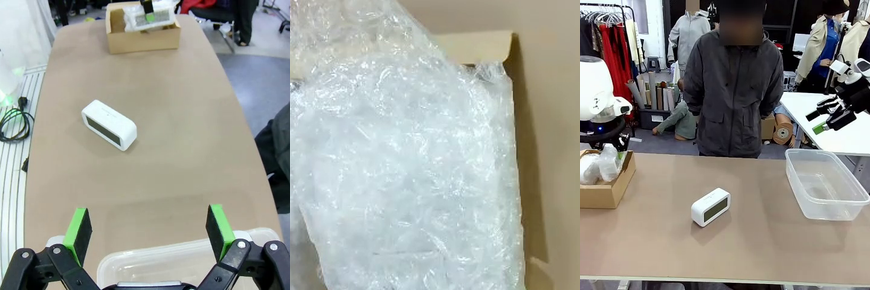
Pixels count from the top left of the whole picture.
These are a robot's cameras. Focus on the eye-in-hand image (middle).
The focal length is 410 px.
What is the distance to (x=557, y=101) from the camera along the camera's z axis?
0.257 m

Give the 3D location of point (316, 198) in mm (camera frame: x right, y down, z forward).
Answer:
(-32, 14, 108)

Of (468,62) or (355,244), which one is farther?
(468,62)

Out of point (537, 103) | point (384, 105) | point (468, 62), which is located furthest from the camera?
point (537, 103)

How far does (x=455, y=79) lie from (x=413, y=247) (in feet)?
0.148

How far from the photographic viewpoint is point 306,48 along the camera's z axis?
108mm

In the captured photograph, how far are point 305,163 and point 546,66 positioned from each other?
190 mm

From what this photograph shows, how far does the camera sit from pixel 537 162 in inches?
10.30

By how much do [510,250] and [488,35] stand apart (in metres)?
0.093

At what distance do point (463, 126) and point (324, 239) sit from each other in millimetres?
49

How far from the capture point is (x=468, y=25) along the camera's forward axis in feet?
0.840

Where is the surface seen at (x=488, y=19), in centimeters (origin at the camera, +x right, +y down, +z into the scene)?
(3.4, -8.0, 25.5)

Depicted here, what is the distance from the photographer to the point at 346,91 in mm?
104

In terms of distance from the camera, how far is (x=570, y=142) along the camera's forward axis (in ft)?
0.849

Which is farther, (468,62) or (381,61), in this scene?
(468,62)

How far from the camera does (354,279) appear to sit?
0.110 m

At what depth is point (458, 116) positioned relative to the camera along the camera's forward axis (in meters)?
0.104
